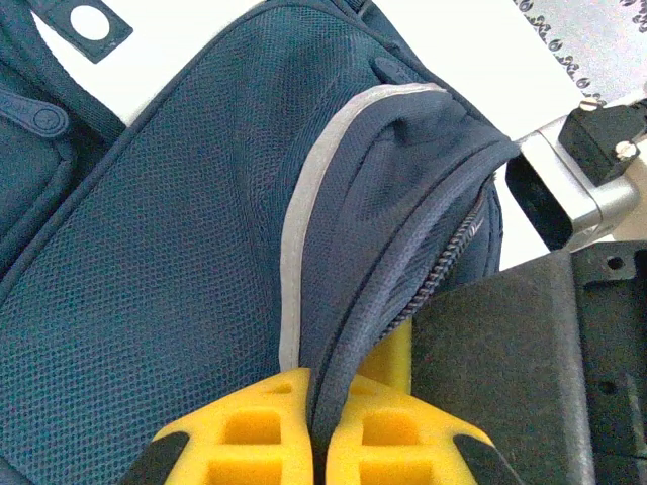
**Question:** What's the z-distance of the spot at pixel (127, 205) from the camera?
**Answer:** roughly 5.6 in

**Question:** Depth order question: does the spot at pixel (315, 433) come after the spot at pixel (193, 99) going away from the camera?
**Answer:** no

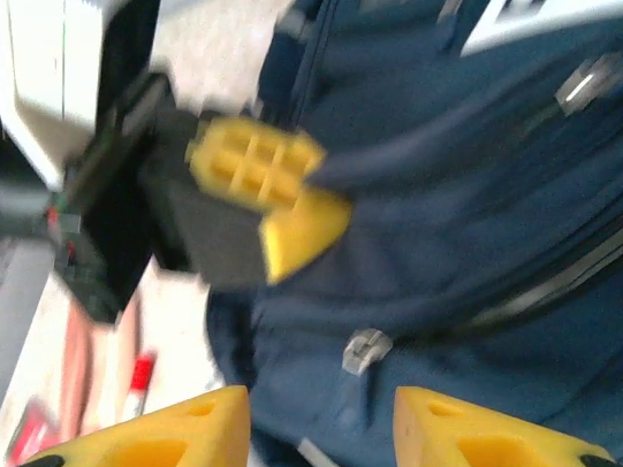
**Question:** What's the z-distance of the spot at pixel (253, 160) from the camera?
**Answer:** roughly 6.8 in

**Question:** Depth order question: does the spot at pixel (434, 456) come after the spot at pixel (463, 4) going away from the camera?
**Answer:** no

